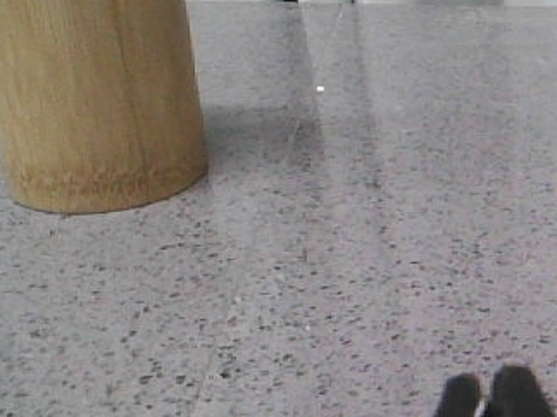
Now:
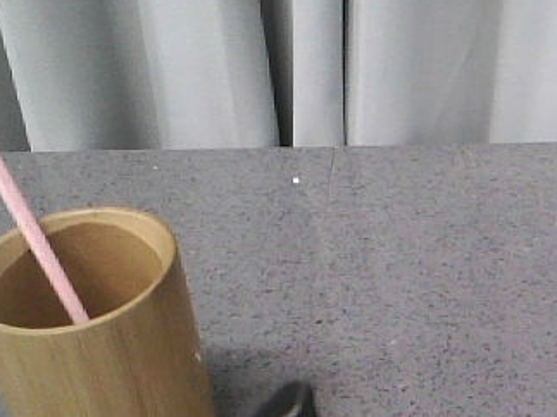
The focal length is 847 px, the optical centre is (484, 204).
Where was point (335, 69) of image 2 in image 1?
out of view
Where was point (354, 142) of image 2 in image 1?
[362, 0]
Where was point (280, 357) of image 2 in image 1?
[275, 111]
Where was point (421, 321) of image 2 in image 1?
[429, 97]
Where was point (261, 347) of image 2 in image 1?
[255, 105]
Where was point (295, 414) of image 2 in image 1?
on the gripper
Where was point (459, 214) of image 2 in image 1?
[471, 40]
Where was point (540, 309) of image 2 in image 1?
out of view
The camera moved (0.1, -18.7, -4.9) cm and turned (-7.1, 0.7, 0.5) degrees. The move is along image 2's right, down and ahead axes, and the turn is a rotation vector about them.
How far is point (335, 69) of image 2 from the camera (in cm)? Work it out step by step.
Match in image 1: out of view, so can't triangulate
Depth by eye ≈ 64.6 cm
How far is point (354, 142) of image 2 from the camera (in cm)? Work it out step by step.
Match in image 1: (362, 0)
Lens distortion: small
With the camera's turn undone = (362, 0) rotated by (7.1, -0.7, -0.5) degrees = (344, -114)
Shift in y = -114 - 142 = -256 px
Pixels from centre = -114 - 204 = -318 px
Depth = (focal length * move down - pixels from centre * move ahead) / shift = (847 * (-18.7) - (-318) * (-4.9)) / (-256) = (-15838.9 - 1558.2) / (-256) = -17397.1 / (-256) = 68.0 cm
